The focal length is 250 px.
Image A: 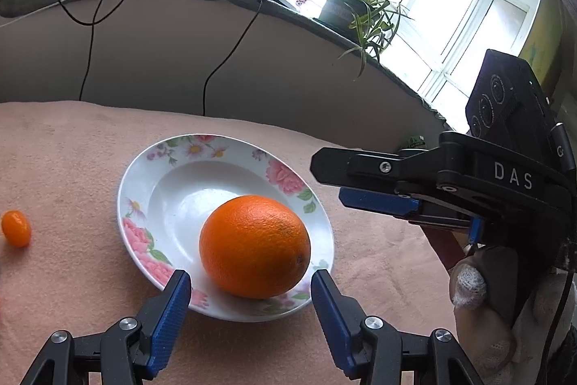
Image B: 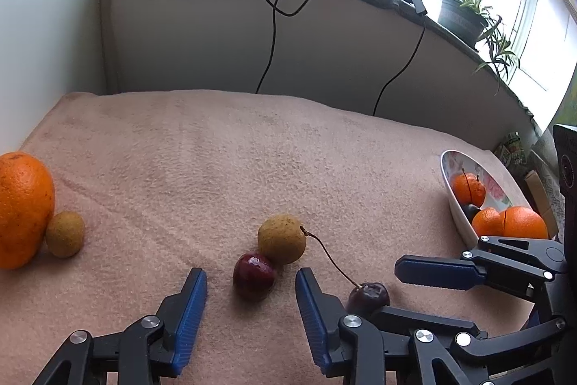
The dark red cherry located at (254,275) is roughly 21 mm across.
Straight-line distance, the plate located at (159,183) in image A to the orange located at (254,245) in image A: 111 mm.
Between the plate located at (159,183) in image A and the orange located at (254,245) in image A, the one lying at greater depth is the plate.
